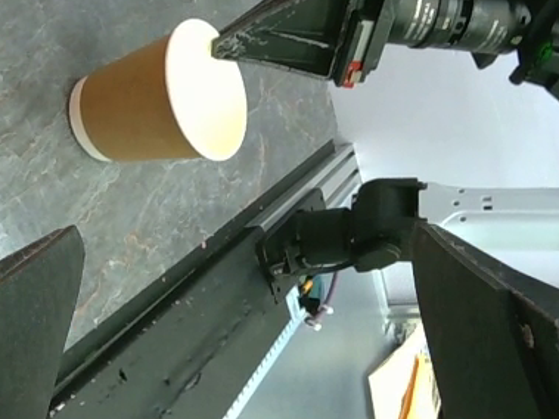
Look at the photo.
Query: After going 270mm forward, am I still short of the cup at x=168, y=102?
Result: No.
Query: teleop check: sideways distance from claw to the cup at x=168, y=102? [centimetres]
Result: About 4.4cm left.
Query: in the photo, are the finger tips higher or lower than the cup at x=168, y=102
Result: The finger tips are lower in the photo.
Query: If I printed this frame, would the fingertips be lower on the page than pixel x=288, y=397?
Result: No.
